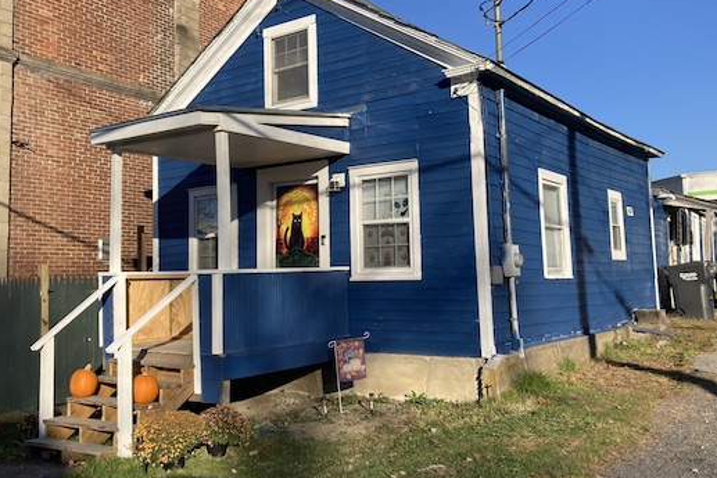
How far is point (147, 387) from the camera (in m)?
7.656
